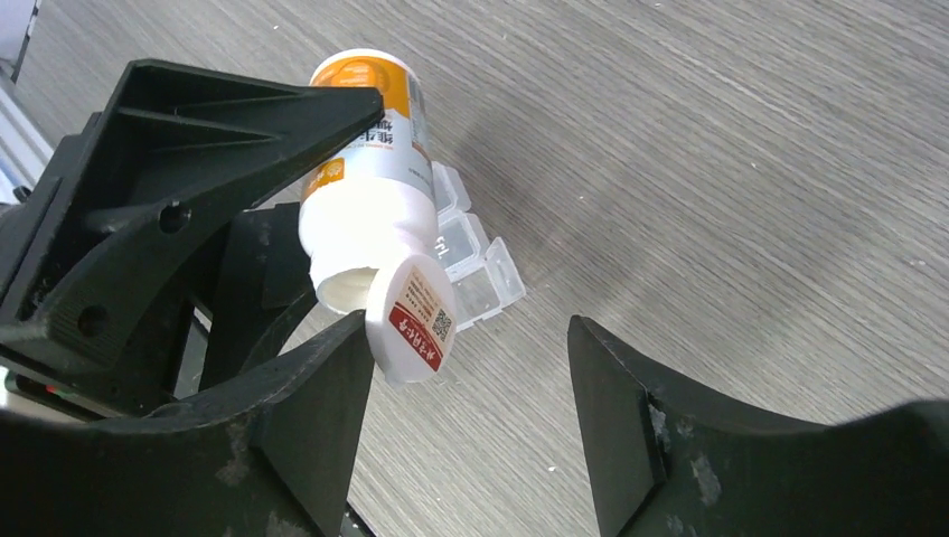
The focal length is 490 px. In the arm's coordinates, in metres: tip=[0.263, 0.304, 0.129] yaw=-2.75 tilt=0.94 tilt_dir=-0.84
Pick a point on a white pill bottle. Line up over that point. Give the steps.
White pill bottle: at (367, 204)
Where the gripper would land: (562, 299)
Gap right in the picture ≈ -0.033 m
Gap up in the picture ≈ 0.038 m
Picture right, in the arm's axes = (cos(yaw), sin(yaw)) = (cos(-2.75), sin(-2.75)) = (-0.924, -0.382)
Picture up, in the arm's axes = (-sin(yaw), cos(yaw)) = (0.382, -0.924)
Move = gap right × picture right + gap up × picture up = -0.033 × (-0.924, -0.382) + 0.038 × (0.382, -0.924) = (0.045, -0.023) m
New position = tip + move = (0.263, 0.304) + (0.045, -0.023) = (0.308, 0.281) m
Distance to move = √(0.045² + (-0.023)²) = 0.051 m
Lined up to begin with (within 0.02 m)? 0.051 ≥ 0.02, so no
